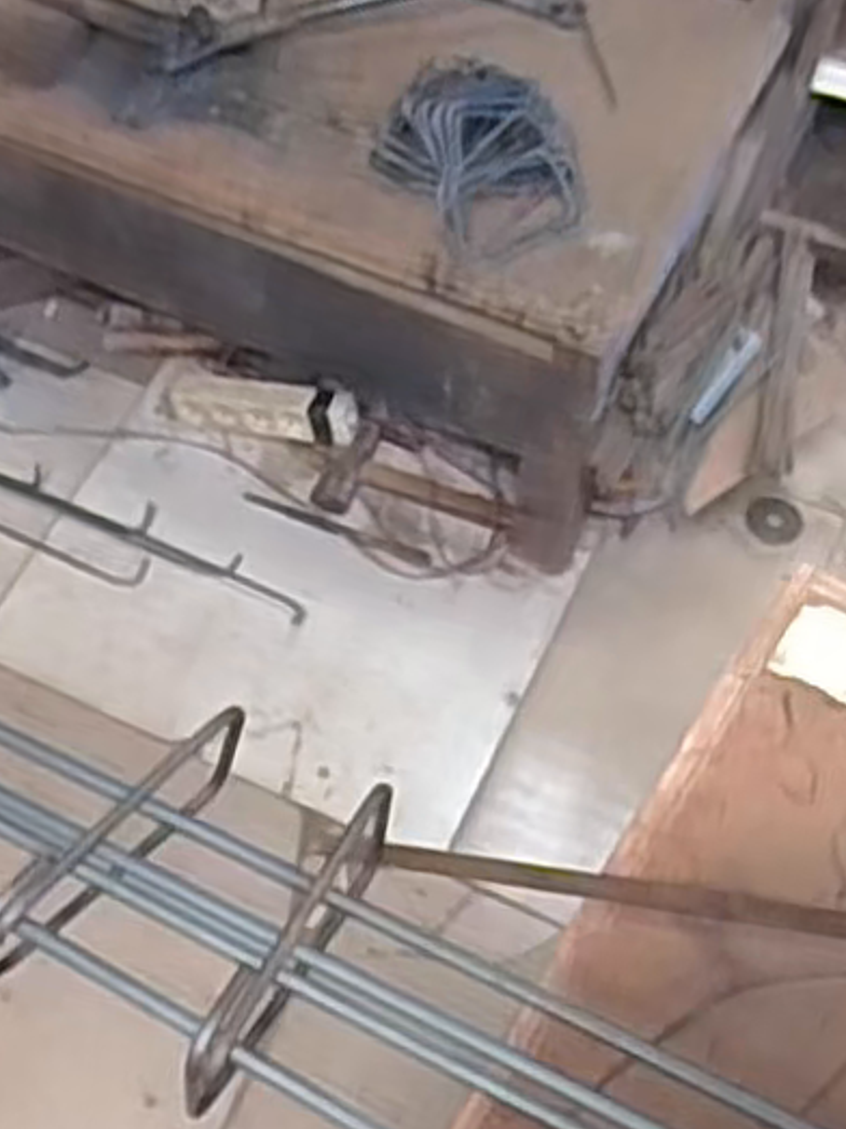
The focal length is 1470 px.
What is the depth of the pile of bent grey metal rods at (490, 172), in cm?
135.7
